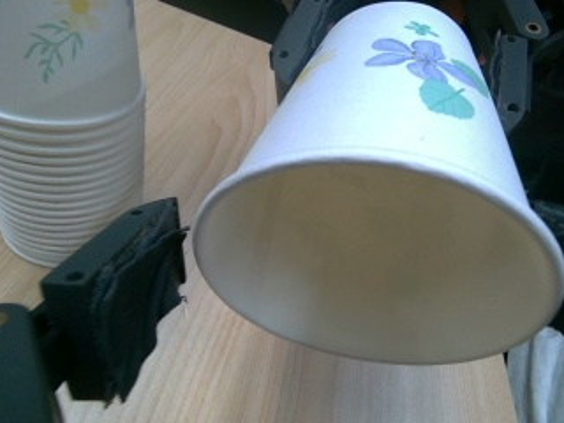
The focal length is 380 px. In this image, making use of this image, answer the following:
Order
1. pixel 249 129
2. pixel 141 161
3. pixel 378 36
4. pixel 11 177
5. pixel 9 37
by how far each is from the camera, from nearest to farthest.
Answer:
pixel 378 36, pixel 9 37, pixel 11 177, pixel 141 161, pixel 249 129

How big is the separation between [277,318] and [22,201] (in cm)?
14.5

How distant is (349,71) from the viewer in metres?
0.08

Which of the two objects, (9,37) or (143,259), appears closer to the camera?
(143,259)

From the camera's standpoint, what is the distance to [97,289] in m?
0.07

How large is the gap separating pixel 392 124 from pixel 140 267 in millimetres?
54

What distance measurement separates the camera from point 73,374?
2.77 inches

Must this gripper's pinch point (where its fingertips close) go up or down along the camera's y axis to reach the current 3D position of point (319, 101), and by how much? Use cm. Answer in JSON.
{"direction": "up", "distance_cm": 2.2}

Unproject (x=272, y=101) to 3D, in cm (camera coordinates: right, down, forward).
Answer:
(-0.9, -11.2, 39.2)

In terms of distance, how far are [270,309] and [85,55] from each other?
0.11m

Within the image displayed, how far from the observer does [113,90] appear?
15.9cm

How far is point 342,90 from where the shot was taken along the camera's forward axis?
0.07 metres

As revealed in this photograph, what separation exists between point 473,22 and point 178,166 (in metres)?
0.22

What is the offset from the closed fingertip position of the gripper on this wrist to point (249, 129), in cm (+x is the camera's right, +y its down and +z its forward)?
(-4.7, -7.6, 23.8)

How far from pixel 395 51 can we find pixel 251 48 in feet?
1.37

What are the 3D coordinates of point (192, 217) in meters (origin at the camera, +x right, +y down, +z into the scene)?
(-0.059, 0.004, 0.262)

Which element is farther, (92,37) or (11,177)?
(11,177)

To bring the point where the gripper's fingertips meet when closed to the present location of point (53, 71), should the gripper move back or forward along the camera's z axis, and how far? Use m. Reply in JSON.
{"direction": "forward", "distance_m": 0.029}

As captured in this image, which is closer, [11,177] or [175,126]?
[11,177]

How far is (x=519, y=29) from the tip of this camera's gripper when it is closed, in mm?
83

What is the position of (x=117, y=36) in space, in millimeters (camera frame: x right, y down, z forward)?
(-62, -66, 148)

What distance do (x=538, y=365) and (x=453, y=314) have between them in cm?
23.3

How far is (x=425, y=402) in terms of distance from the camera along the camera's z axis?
21.2 centimetres

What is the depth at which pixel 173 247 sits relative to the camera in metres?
0.09

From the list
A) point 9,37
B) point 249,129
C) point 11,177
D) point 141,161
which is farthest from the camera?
point 249,129

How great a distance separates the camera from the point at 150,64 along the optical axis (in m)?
0.38

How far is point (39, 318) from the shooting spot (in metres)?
0.07
